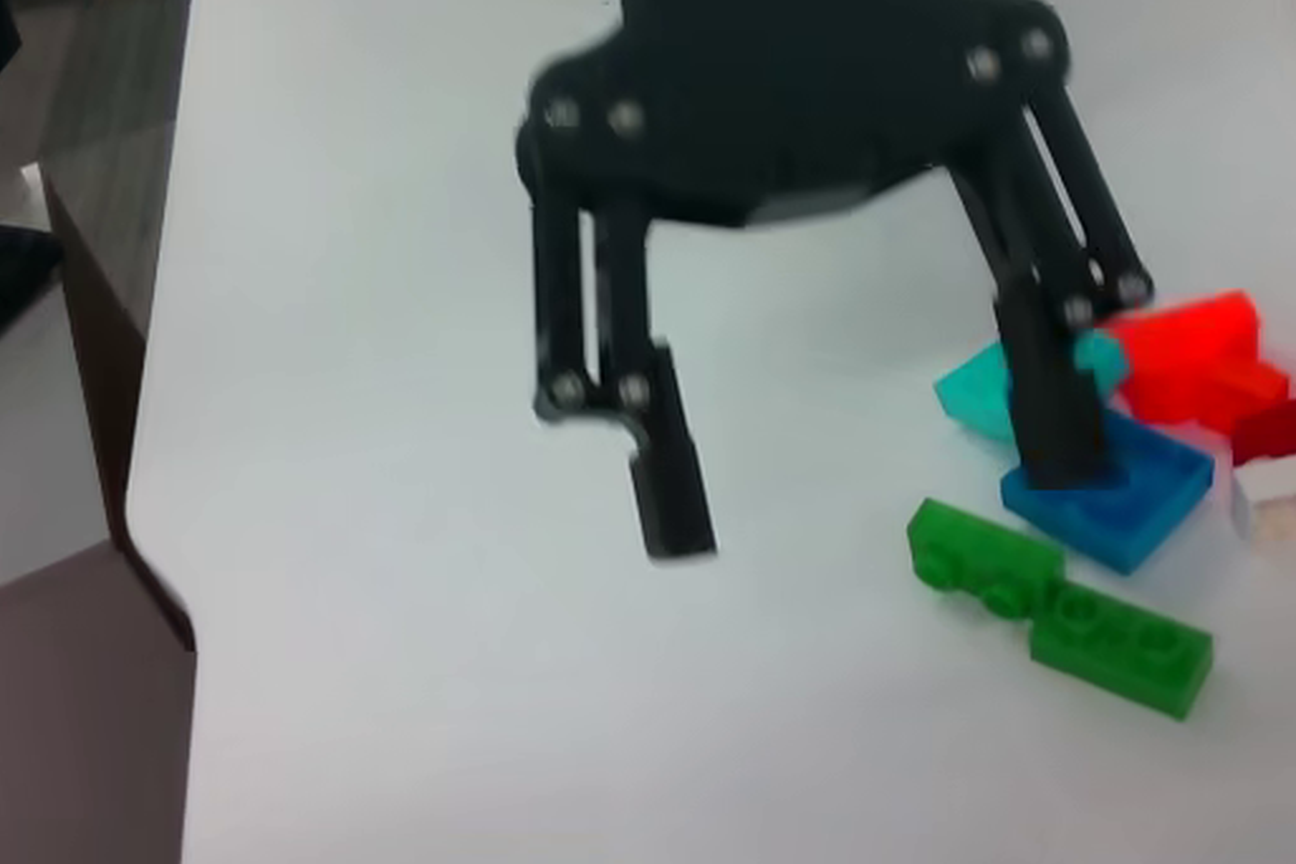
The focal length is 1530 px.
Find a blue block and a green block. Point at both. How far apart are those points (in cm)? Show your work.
Blue block: pixel (1122, 516), depth ≈ 32.6 cm
Green block: pixel (1150, 660), depth ≈ 29.6 cm
Gap in the image plane ≈ 2.4 cm
Depth gap = 32.6 - 29.6 = 3.0 cm
Distance = sqrt(gap in the image plane^2 + depth gap^2) = sqrt(2.4^2 + 3.0^2) = 3.8 cm
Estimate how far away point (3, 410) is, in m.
0.807
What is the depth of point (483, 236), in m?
0.468
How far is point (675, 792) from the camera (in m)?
0.315
